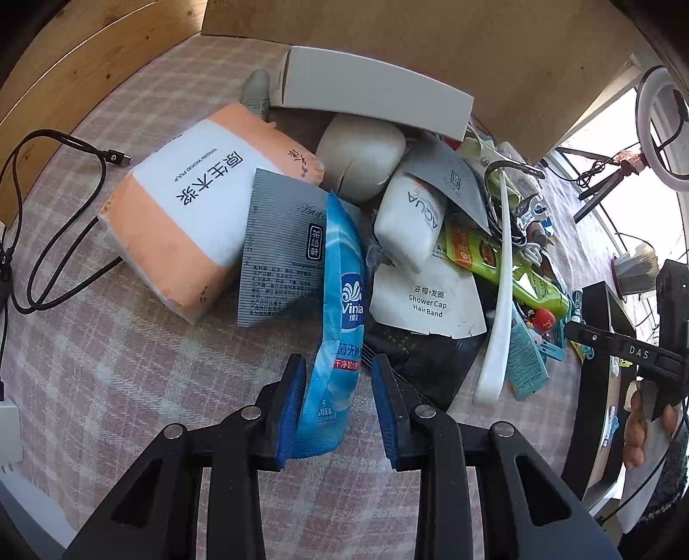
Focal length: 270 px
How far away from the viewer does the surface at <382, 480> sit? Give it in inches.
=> 5.5 inches
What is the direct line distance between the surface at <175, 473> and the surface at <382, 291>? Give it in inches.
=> 5.1 inches
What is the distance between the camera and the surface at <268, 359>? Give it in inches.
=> 5.6 inches
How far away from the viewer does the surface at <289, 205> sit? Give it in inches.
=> 4.7 inches
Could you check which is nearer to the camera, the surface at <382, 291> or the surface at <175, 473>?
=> The surface at <175, 473>
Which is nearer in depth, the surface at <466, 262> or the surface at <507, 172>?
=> The surface at <466, 262>
